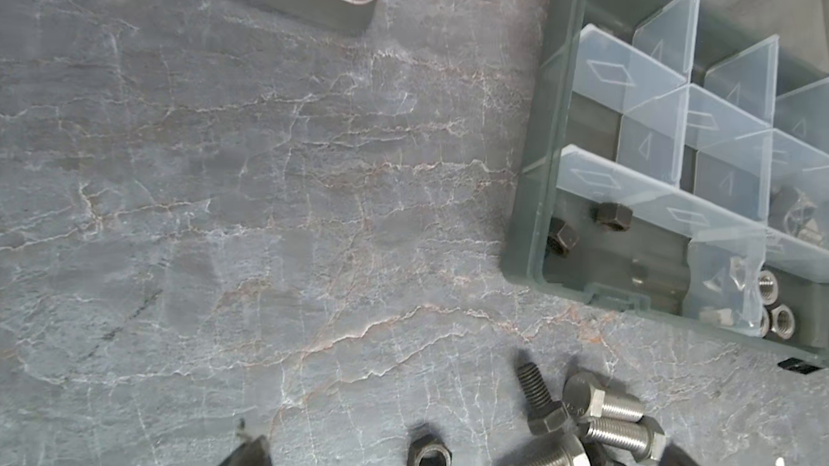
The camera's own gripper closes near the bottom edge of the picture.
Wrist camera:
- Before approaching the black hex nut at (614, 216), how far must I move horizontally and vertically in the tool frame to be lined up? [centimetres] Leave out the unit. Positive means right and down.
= [9.5, 2.6]
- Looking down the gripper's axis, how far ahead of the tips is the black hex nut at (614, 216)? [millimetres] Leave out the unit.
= 170
